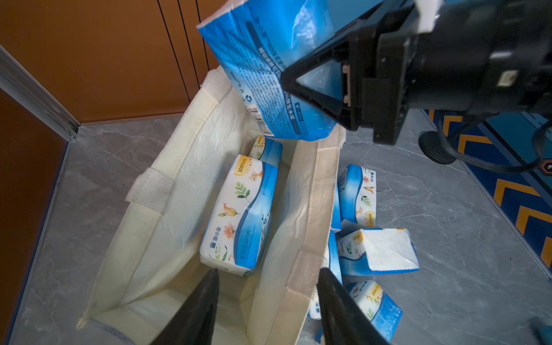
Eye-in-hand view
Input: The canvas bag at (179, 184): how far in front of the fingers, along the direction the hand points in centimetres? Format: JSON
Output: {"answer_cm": 13.2}
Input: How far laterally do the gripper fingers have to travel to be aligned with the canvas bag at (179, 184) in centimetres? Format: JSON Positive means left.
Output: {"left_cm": 10.7}
